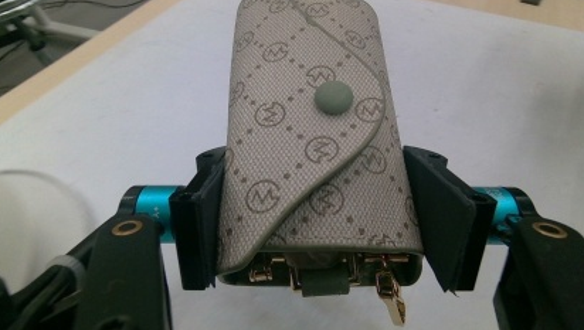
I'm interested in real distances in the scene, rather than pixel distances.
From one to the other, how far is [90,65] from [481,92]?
0.380 meters

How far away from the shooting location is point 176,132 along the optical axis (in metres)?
0.257

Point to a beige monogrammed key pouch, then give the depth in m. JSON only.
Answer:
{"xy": [312, 129], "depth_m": 0.086}

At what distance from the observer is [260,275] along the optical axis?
8.4 centimetres

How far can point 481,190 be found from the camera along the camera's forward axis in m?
0.084

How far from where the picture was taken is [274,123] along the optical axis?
0.088m

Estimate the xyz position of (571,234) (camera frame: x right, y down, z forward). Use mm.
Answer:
(63, 16, 68)

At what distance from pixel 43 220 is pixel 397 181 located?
226 mm

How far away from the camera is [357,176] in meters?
0.086

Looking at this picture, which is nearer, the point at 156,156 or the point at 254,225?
the point at 254,225

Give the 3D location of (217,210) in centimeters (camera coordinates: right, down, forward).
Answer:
(-2.1, 1.3, 8.5)

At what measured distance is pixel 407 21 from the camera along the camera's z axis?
333mm

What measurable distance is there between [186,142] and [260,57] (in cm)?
16.9

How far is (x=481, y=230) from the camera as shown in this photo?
72mm

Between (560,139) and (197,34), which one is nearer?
(560,139)

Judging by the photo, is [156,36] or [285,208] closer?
[285,208]

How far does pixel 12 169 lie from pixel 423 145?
12.76 inches

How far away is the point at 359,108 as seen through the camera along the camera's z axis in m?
0.088
